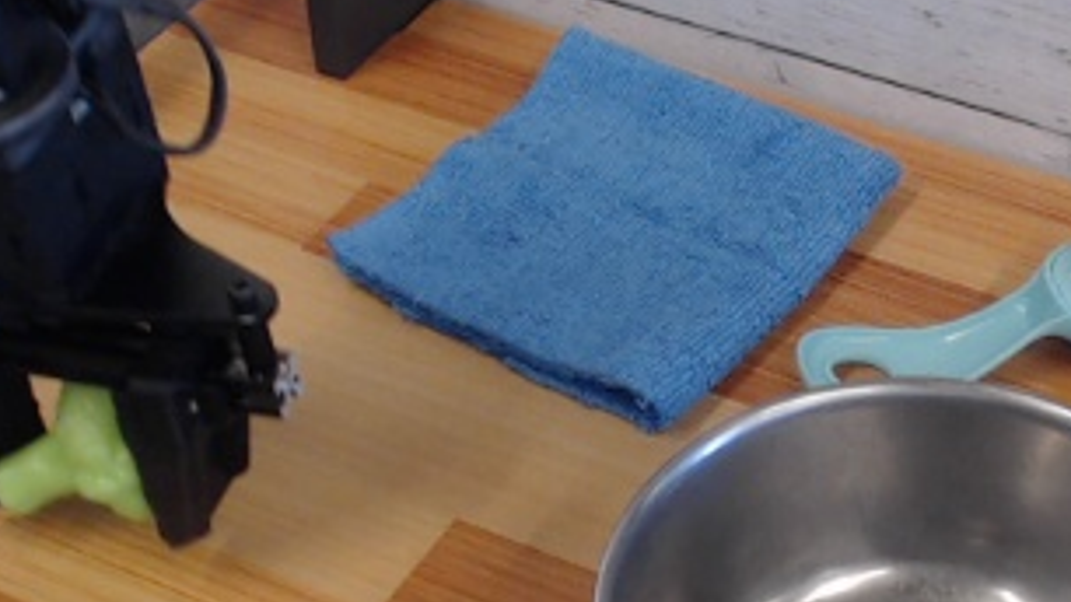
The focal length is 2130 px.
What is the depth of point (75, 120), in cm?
40.5
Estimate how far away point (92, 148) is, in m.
0.413
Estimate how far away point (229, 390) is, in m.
0.426
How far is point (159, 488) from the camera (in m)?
0.440
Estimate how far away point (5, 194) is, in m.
0.393
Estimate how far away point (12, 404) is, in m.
0.468
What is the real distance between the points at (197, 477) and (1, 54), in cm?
9.8
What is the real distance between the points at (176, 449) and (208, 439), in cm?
0.7
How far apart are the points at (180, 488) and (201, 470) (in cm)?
0.7
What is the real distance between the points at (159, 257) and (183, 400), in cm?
2.9
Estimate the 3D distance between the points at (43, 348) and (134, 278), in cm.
2.9
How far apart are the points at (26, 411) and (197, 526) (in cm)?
5.8
